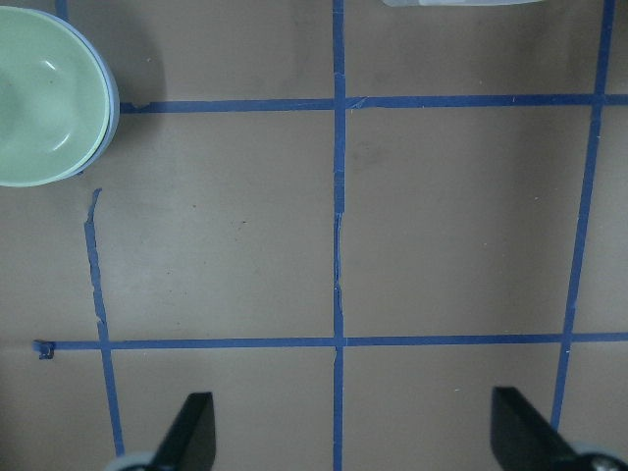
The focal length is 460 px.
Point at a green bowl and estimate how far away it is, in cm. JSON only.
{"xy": [53, 85], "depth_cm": 40.8}
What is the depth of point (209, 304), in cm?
47.0
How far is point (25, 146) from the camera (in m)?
0.40
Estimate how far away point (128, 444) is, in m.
0.51
